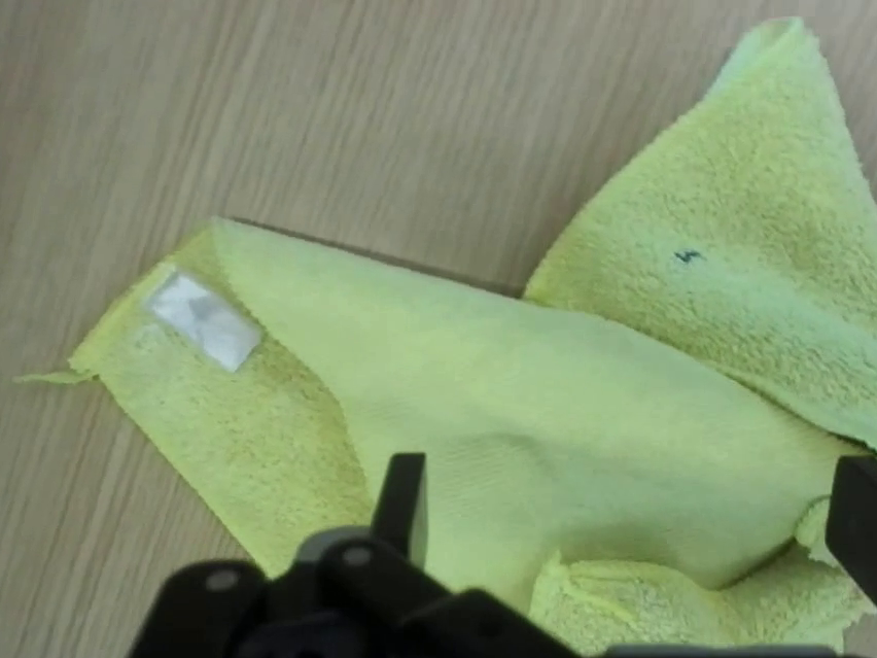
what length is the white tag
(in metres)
0.037 m
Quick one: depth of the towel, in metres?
0.203 m
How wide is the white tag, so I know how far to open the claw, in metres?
0.017 m
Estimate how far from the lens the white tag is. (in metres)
0.250 m
